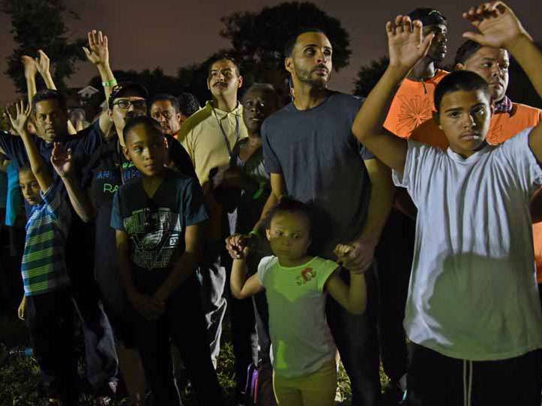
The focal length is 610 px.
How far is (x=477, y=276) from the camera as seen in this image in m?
2.47

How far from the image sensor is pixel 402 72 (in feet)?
8.30

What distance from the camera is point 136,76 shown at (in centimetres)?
3135

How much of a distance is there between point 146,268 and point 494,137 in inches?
76.4

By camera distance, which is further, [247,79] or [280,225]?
[247,79]

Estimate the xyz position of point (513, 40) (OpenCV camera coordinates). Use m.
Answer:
(0.89, -0.60, 2.33)

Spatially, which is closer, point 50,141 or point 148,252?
point 148,252

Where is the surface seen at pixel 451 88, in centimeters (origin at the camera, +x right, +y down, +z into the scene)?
(74, -47, 256)

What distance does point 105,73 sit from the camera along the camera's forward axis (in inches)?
179

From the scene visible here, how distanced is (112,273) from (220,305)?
3.43 feet

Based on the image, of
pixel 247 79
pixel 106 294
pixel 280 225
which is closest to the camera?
pixel 280 225

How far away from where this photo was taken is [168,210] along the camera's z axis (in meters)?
3.26

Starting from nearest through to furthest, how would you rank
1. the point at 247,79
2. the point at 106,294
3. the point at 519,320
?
the point at 519,320, the point at 106,294, the point at 247,79

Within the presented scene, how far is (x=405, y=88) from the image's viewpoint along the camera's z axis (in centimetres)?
368

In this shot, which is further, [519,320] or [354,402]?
[354,402]

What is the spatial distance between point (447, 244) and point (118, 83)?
2.73 meters

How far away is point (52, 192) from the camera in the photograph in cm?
372

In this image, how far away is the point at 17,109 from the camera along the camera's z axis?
3758mm

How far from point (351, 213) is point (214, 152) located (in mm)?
1587

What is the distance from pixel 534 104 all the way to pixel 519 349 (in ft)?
83.2

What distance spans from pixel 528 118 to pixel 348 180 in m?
0.99

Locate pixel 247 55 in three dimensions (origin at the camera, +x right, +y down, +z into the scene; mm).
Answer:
(-876, -5393, 22003)

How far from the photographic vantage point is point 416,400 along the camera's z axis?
2587mm
